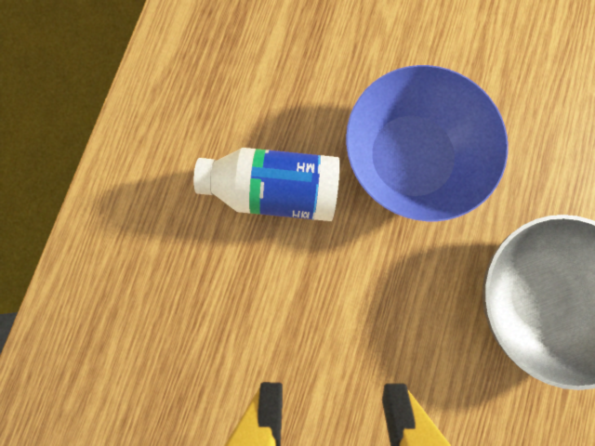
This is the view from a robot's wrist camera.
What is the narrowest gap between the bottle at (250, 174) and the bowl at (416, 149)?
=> Around 8 mm.
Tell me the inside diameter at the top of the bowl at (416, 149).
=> Around 132 mm.
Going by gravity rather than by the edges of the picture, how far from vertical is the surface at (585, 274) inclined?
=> Around 58°.
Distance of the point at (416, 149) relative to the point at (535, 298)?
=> Around 169 mm.
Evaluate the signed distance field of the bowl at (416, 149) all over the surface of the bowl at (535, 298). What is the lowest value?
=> Around 33 mm.
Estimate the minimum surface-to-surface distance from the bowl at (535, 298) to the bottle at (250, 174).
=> Around 130 mm.
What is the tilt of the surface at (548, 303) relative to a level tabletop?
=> Around 0°.
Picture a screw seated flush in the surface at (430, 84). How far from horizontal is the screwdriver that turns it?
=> Around 35°.
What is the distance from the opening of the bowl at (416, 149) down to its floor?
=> Around 38 mm.
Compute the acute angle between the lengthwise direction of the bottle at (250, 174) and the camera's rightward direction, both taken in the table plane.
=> Around 5°.
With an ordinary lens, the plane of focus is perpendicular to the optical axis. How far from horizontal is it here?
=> Around 8°.
